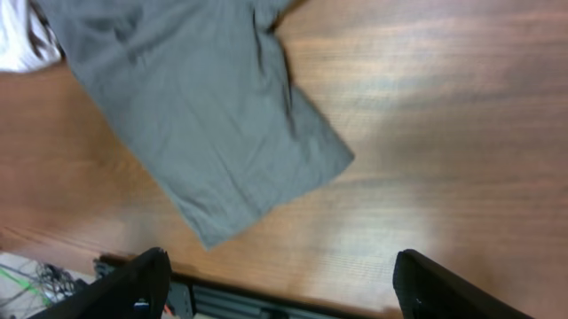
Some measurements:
- Quick one: gripper-relative move to the wrinkled grey cloth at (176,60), all three components?
- left 155 mm, then up 27 mm, then forward 365 mm
